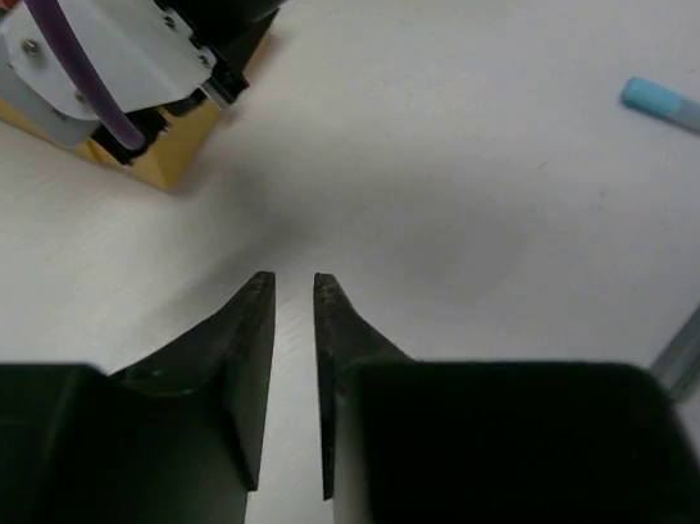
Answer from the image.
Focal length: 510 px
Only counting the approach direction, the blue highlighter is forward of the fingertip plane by 0.288 meters.
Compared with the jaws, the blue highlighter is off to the right.
